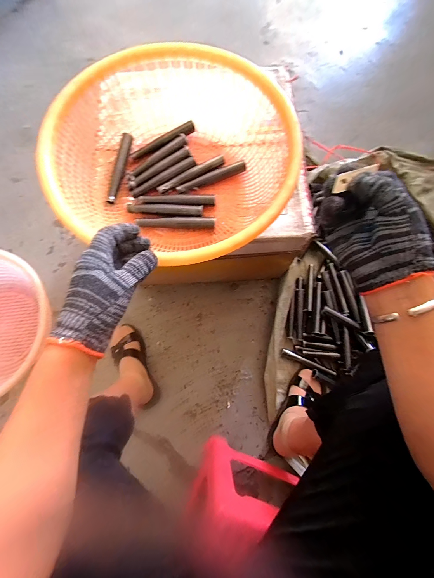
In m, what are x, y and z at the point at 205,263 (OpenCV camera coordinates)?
(-0.036, -0.079, 0.753)

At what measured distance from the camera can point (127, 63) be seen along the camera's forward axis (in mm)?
431

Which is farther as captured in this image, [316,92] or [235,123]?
[316,92]

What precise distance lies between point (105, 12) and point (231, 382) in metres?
1.46

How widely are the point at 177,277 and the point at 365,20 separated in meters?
1.27

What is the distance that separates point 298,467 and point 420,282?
60.5cm

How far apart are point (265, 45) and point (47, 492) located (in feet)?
4.72

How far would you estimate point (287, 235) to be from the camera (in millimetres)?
484

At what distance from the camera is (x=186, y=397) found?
68.3 centimetres

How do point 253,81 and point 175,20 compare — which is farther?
point 175,20

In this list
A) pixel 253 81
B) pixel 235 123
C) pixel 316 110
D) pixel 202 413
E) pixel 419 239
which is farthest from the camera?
pixel 316 110

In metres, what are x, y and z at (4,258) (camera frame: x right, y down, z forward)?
(-0.547, -0.079, 0.622)

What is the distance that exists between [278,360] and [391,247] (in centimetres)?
55.1

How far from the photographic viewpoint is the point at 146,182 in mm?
483

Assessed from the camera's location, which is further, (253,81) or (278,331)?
(278,331)

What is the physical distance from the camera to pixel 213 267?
756 mm

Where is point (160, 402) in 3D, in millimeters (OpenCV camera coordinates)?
(-156, 317, 672)

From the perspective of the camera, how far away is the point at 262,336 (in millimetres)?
726

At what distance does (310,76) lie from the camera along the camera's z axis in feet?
3.03

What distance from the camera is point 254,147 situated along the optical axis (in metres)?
0.49

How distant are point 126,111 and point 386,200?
50.1 cm

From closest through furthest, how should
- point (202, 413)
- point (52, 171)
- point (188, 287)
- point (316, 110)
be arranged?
point (52, 171)
point (202, 413)
point (188, 287)
point (316, 110)

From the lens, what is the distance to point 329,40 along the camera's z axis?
37.07 inches
